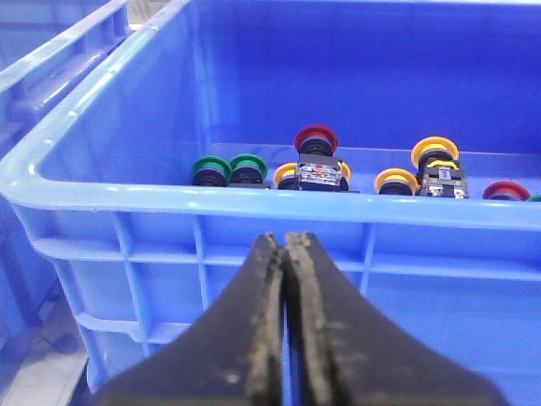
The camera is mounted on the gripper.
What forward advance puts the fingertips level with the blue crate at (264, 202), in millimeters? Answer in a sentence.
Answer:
Moving straight along its axis, the tool tip reaches the level of the blue crate at (264, 202) after 53 mm.
